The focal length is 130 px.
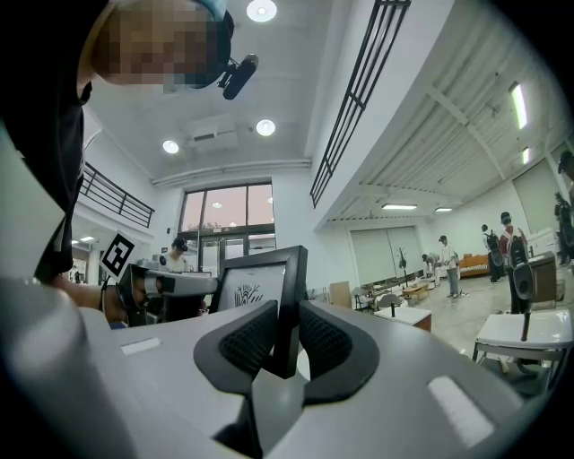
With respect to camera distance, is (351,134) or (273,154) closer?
(351,134)

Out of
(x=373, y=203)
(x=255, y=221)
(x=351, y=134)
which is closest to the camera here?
(x=351, y=134)

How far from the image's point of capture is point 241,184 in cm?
480.1

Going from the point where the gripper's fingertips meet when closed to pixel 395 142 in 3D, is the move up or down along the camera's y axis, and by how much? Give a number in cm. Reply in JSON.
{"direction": "up", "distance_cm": 131.9}

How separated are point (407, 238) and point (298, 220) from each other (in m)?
4.571

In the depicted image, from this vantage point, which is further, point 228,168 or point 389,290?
point 228,168

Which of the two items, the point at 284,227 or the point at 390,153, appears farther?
the point at 284,227

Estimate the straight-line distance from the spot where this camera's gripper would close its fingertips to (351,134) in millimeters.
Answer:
2604

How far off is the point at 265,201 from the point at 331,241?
2613 mm

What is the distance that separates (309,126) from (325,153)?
1205 millimetres

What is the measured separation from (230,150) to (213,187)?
5.032 feet

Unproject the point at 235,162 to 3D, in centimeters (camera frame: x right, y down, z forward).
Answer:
(-188.9, -261.3, 448.3)

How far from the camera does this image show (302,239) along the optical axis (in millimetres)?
4042

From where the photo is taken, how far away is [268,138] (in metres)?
4.040

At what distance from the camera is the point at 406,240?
4.421 metres

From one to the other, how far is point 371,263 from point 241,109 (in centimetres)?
628.3

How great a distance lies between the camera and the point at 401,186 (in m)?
2.413

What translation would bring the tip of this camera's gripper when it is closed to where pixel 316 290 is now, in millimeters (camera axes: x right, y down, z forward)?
(760, 1423, 3229)

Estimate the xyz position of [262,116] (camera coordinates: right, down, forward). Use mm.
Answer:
(-743, -3553, 3314)

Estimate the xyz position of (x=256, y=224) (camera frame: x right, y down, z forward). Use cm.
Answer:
(-97.8, -30.4, 435.9)

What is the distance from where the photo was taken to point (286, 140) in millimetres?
4208

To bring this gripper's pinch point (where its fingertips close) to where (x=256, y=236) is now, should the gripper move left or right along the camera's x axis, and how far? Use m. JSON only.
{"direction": "left", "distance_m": 0.960}

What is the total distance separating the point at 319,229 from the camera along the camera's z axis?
13.630ft

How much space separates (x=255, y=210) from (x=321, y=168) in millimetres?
2517

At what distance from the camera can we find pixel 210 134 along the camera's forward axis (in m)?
2.839

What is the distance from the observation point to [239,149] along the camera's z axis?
13.746 ft

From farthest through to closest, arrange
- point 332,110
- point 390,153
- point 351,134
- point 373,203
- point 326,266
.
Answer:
point 326,266, point 373,203, point 332,110, point 351,134, point 390,153
